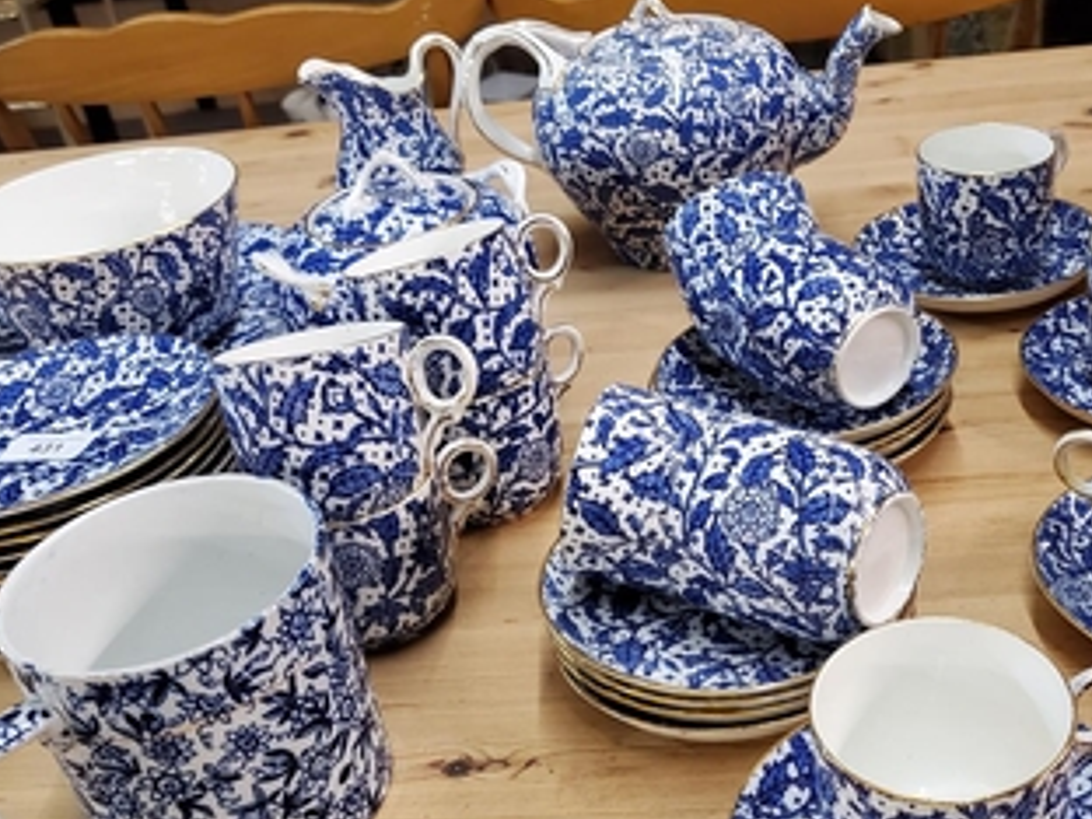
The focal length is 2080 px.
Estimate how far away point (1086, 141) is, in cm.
108.5
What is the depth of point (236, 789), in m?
0.664
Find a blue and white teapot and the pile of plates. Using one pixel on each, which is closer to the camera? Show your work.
Blue and white teapot: at (666, 110), depth ≈ 94.5 cm
Pile of plates: at (26, 463), depth ≈ 80.8 cm
Comparison: 80.8 < 94.5
Answer: pile of plates
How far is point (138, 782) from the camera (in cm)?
65.1
